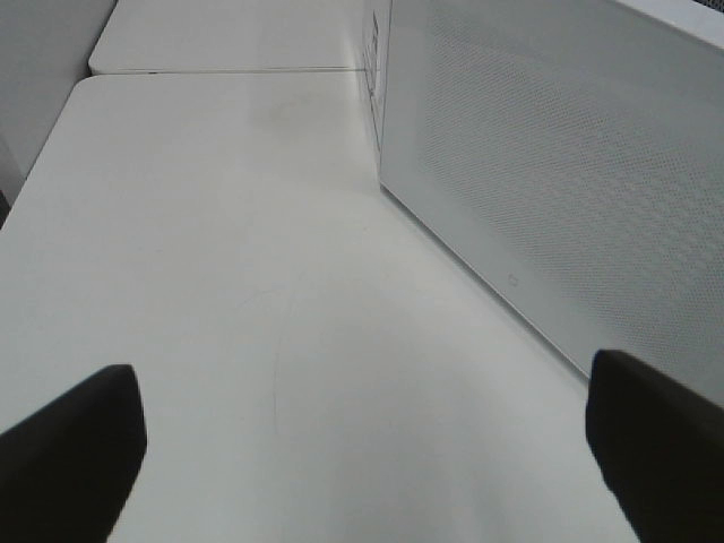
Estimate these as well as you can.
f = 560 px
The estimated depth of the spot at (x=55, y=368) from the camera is 410 millimeters.
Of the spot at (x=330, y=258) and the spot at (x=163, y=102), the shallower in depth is the spot at (x=330, y=258).
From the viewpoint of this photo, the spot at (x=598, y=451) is 117 millimeters away.
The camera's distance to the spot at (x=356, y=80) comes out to 683 millimeters.
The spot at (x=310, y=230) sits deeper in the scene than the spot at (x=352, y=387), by 107 millimeters.
